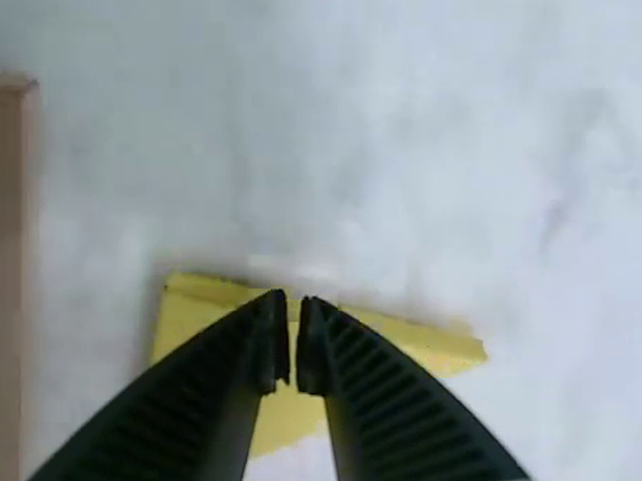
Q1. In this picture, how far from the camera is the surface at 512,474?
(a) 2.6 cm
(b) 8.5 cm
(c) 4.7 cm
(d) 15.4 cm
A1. (b) 8.5 cm

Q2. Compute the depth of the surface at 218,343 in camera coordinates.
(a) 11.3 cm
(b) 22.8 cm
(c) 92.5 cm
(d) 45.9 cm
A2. (a) 11.3 cm

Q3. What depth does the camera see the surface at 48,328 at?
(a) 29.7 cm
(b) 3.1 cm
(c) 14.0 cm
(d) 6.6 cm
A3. (c) 14.0 cm

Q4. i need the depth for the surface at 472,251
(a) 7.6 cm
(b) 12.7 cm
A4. (b) 12.7 cm

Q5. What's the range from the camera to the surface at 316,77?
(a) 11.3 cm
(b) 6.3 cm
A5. (a) 11.3 cm

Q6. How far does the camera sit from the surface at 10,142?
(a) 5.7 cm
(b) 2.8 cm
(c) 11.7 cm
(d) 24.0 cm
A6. (c) 11.7 cm

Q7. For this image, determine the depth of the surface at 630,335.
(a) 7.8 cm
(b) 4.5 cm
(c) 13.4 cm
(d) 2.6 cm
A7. (c) 13.4 cm

